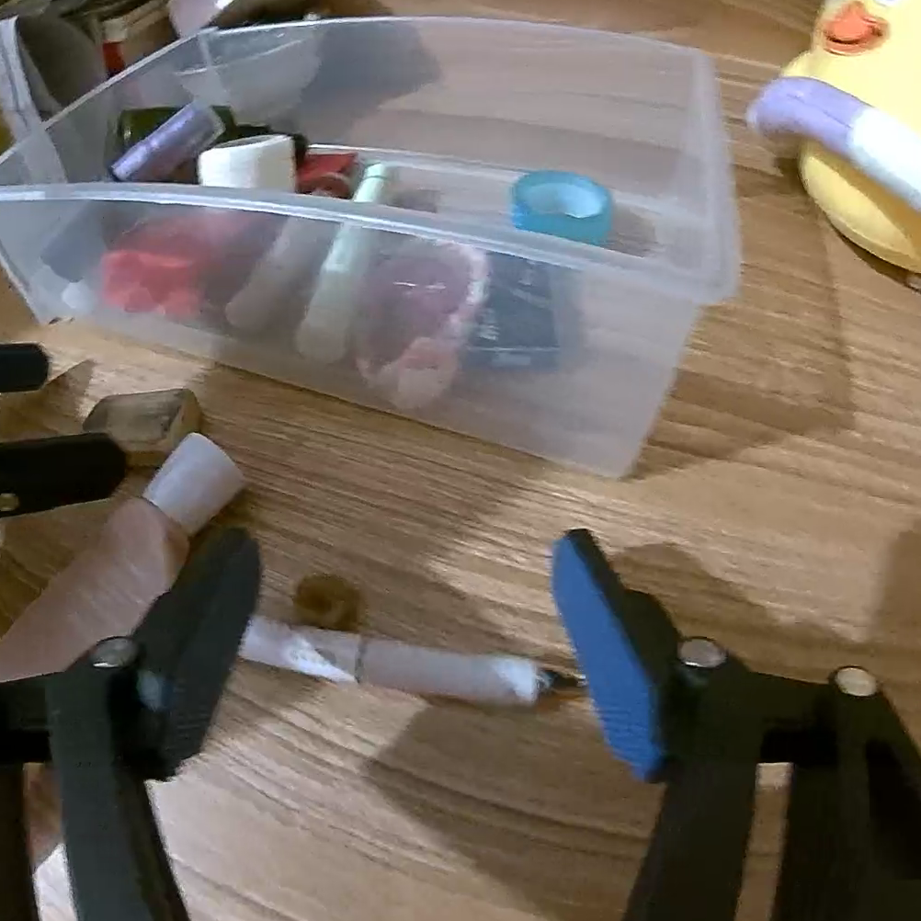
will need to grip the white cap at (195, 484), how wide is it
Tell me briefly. 2.0 cm wide.
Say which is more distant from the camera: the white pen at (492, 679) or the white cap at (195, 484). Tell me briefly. Looks like the white cap.
